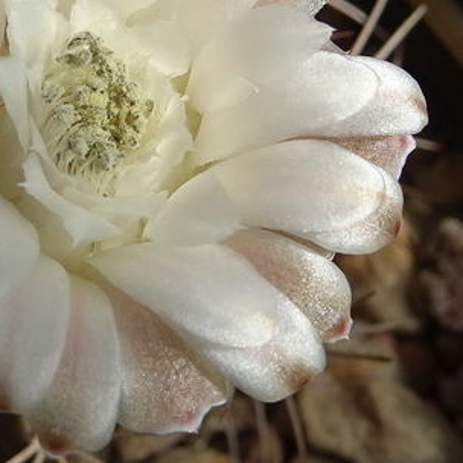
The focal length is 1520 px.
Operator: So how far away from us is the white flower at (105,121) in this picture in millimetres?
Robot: approximately 108 mm
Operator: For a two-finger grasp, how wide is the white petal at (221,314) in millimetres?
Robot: approximately 6 mm
